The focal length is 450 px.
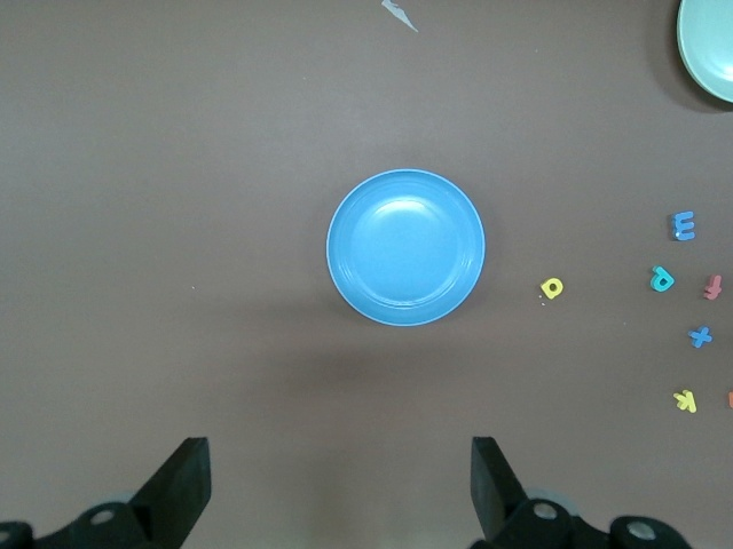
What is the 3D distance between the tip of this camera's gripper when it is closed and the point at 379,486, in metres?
0.530

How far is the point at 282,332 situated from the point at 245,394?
104 mm

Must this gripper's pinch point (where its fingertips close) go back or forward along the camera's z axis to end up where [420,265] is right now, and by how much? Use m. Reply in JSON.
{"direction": "forward", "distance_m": 0.410}

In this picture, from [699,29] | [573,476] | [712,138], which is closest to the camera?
[699,29]

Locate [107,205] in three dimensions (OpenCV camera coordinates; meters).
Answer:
(-0.337, -0.095, 0.564)

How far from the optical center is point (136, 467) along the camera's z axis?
62.9 cm

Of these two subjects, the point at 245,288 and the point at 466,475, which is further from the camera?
the point at 466,475

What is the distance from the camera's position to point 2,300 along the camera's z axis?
22.99 inches

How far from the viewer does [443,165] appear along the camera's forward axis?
561mm

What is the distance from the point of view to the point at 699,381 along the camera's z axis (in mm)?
615

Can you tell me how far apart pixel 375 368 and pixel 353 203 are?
0.226m

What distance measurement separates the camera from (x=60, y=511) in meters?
0.640

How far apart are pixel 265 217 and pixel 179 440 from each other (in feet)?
1.115

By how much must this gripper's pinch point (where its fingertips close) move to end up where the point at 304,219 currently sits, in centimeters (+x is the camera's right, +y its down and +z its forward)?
(-7.4, -14.0, 40.6)

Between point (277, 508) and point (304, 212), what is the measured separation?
1.410 ft

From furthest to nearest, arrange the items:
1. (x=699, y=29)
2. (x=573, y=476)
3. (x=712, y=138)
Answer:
1. (x=573, y=476)
2. (x=712, y=138)
3. (x=699, y=29)

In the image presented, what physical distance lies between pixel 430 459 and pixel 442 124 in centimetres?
45.7

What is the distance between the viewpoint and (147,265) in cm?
57.8

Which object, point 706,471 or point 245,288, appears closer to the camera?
point 245,288

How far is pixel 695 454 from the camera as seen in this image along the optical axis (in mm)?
635

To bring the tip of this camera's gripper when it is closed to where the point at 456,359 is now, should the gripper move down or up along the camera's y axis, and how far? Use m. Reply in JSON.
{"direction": "down", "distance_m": 0.047}

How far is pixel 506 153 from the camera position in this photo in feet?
1.834

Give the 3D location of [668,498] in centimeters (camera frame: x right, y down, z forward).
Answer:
(43.8, 32.1, 64.6)

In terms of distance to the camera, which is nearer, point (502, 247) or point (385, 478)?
point (502, 247)

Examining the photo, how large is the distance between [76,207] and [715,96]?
819 millimetres

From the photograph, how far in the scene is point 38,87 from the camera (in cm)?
53.9

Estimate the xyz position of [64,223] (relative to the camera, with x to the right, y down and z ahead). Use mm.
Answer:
(-394, -72, 568)
